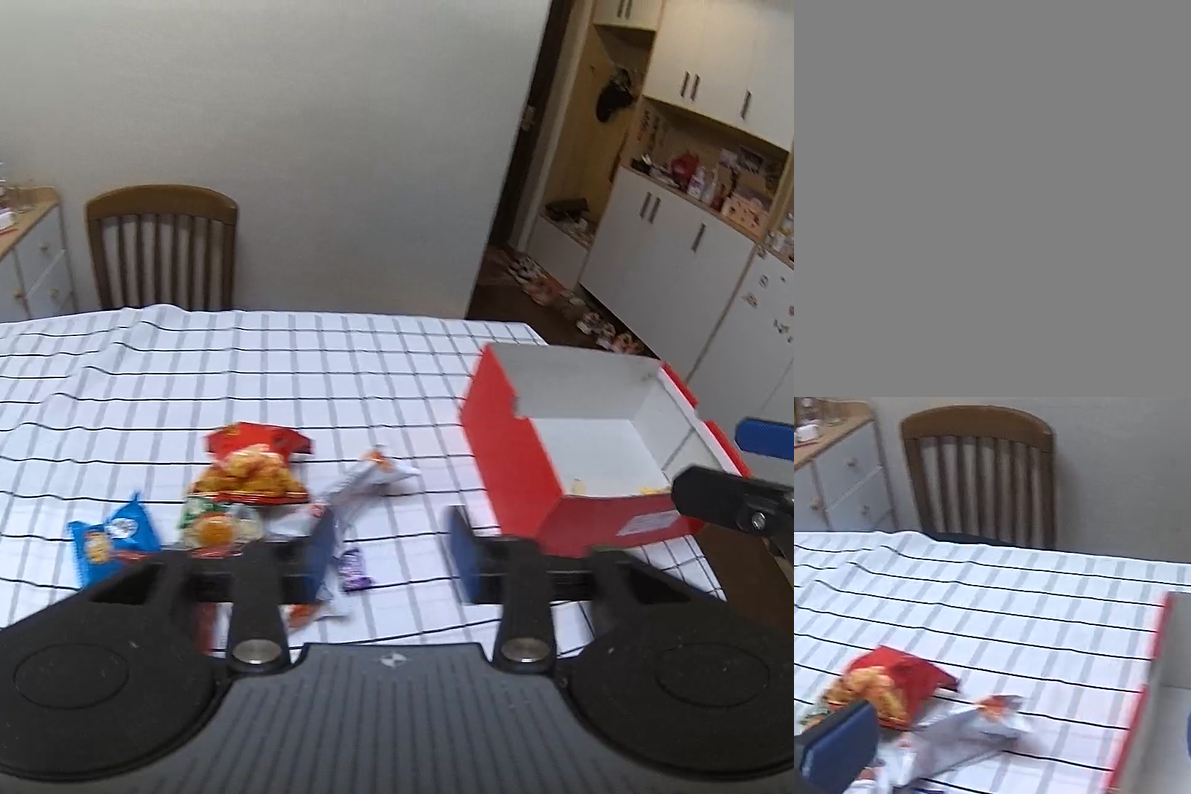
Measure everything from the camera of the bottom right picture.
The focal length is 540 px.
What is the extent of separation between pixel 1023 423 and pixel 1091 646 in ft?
2.558

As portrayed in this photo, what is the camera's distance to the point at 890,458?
1474mm

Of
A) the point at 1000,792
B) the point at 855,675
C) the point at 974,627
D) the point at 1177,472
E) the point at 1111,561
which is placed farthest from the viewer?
the point at 1177,472

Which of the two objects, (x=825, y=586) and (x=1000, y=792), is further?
(x=825, y=586)

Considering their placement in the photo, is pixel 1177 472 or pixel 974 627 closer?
pixel 974 627

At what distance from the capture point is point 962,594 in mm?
661

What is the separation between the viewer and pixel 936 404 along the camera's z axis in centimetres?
134.4

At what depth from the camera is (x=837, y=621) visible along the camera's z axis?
64.6 cm

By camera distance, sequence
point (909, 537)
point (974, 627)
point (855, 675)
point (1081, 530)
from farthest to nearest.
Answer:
1. point (1081, 530)
2. point (909, 537)
3. point (974, 627)
4. point (855, 675)

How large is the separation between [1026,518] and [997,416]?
0.269 meters

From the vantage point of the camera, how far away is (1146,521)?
135.1 centimetres

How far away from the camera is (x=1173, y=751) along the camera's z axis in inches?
16.57

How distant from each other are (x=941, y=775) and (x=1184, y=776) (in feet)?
0.657

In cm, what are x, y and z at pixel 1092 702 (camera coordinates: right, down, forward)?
(9.2, 9.9, 48.7)

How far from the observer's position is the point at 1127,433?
1.238m

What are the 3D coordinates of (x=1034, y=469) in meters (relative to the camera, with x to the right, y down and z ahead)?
(0.099, -0.302, 1.267)

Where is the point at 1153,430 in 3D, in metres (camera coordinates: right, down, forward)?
(0.381, -0.394, 1.214)

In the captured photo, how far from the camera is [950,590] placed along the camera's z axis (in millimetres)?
672

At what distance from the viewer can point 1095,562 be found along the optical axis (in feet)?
2.245

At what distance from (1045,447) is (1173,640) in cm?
81.2

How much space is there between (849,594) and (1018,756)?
1.146 ft

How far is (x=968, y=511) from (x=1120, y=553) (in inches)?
16.76

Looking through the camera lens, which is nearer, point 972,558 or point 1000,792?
point 1000,792
